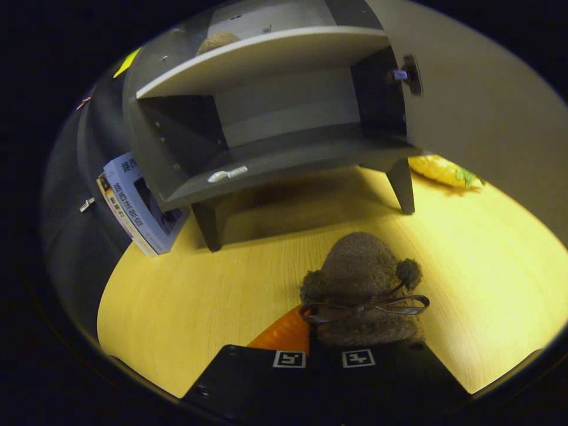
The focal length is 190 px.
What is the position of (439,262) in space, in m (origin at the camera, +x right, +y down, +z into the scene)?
(0.171, 0.064, 0.158)

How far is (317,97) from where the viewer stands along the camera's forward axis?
37.5 centimetres

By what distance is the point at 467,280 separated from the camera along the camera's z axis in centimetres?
12.2

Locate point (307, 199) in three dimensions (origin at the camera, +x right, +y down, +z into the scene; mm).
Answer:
(42, -29, 349)

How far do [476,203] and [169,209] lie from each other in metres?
0.488

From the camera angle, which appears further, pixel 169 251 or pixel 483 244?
pixel 169 251

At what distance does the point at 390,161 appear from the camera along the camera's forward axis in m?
0.193

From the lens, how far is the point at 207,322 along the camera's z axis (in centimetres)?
18.6

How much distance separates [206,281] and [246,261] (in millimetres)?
72

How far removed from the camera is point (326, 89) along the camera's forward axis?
1.175ft

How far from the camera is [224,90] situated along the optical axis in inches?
14.68

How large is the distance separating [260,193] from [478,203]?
438 millimetres

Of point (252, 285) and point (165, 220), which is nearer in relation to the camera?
point (252, 285)

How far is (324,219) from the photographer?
285mm

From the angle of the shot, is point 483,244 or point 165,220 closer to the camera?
point 483,244

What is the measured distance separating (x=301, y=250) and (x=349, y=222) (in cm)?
8.3

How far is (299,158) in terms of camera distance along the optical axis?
216 mm
